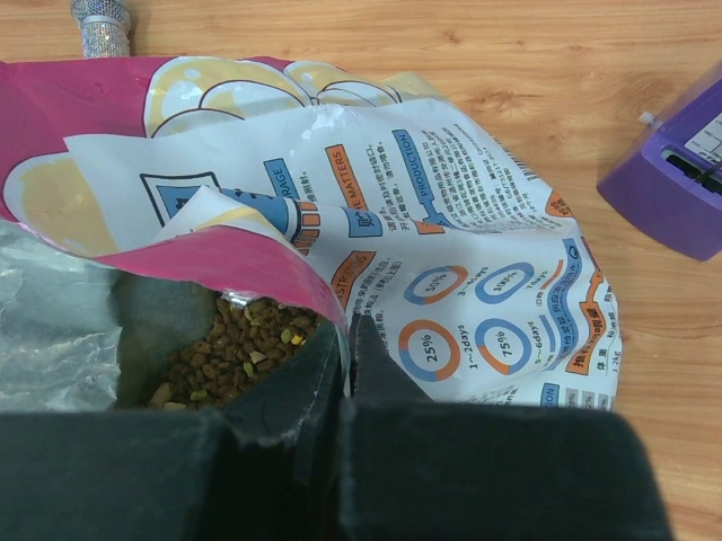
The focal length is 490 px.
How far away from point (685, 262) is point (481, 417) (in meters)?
0.388

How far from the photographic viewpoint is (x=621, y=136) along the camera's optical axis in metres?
0.373

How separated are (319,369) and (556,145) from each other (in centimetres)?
34.7

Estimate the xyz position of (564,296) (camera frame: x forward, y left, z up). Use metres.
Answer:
(0.190, -0.080, -0.010)

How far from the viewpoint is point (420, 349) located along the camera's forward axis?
0.163 meters

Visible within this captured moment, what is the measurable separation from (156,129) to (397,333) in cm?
9.7

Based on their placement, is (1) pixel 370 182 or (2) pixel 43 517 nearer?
(2) pixel 43 517

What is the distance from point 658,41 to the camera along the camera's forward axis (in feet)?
1.253

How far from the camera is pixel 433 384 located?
6.42 inches

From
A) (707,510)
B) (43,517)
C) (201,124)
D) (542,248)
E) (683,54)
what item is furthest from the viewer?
(683,54)

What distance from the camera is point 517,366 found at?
0.584 feet

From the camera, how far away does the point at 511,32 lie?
406 mm

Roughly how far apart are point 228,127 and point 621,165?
0.290 metres

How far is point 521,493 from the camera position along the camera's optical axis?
30mm

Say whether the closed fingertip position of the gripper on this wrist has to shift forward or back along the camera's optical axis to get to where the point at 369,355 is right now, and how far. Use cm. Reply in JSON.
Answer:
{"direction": "back", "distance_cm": 4.2}

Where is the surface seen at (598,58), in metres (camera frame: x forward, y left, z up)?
(0.388, -0.193, 0.173)

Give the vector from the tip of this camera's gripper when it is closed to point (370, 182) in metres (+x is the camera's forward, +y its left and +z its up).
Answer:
(0.013, -0.009, 0.047)

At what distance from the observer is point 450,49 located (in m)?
0.414

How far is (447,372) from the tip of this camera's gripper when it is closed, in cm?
4.3

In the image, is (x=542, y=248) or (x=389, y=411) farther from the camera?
(x=542, y=248)

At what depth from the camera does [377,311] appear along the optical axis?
15.8cm

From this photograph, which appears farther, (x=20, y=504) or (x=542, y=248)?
(x=542, y=248)

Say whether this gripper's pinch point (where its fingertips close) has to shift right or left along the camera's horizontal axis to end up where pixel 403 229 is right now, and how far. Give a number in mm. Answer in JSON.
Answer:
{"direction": "right", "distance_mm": 20}

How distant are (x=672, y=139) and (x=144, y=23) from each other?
47.8 cm

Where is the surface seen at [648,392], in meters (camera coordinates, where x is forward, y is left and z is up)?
(0.337, -0.201, -0.086)

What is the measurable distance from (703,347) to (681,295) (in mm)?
38

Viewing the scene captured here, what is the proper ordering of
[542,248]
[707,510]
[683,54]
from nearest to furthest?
[542,248]
[707,510]
[683,54]
